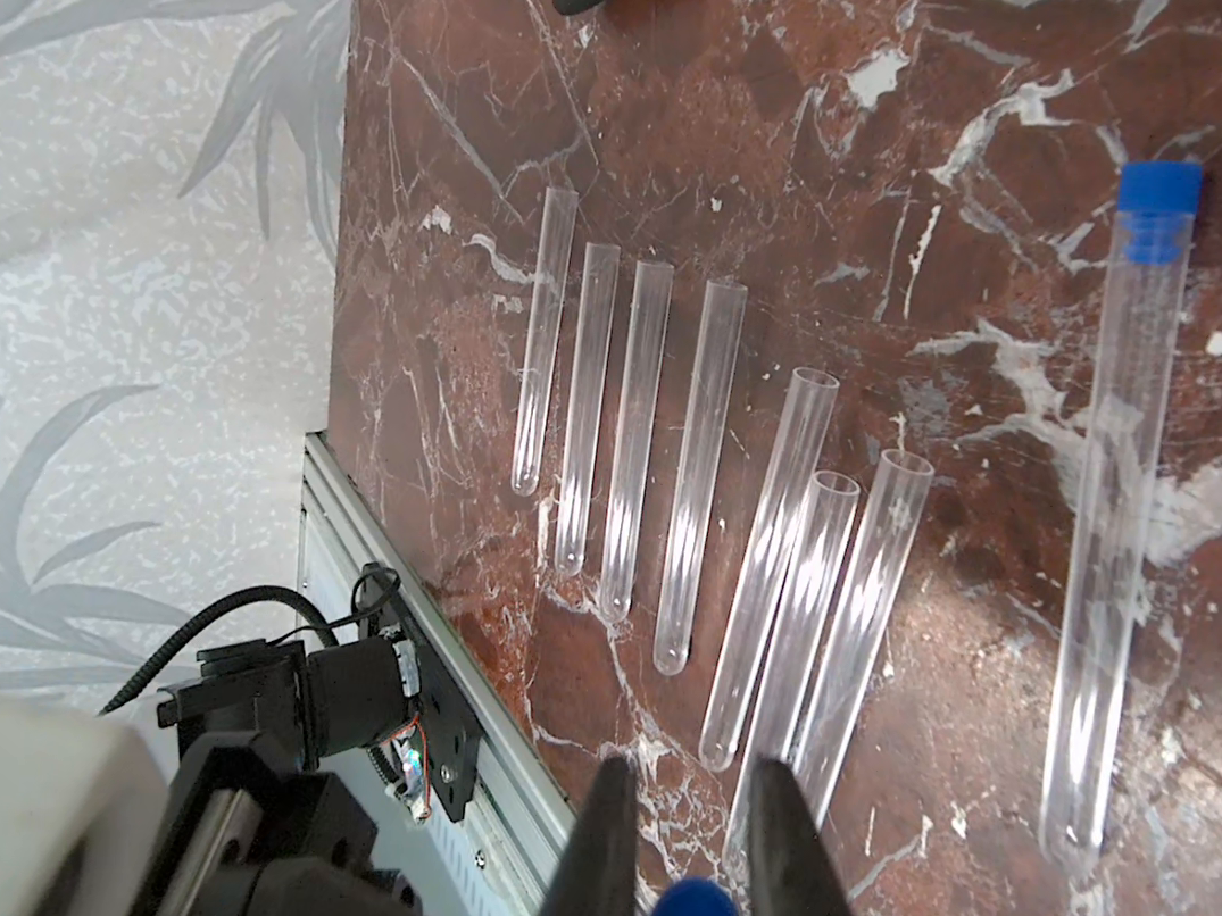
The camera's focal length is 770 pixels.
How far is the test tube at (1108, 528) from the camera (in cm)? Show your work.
Real span ≈ 16.3 cm
Edge pixels: (1060, 862), (1162, 163)
Apparent span = √((1162 − 1060)² + (862 − 163)²) = 706 px
Depth = focal length × real span / apparent span = 770 × 16.3 / 706 = 17.8 cm
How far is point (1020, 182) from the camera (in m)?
0.201
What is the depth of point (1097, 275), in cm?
18.7
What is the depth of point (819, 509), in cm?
25.6
